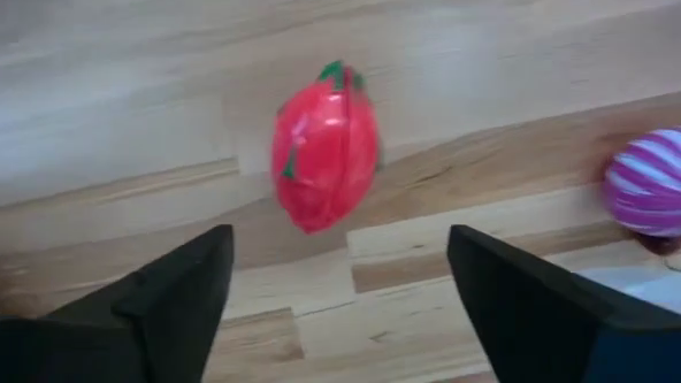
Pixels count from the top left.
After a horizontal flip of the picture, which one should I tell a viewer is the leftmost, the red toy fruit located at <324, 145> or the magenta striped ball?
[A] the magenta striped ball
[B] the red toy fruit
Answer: A
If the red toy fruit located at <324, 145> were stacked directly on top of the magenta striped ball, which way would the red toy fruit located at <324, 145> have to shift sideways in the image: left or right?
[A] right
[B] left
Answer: A
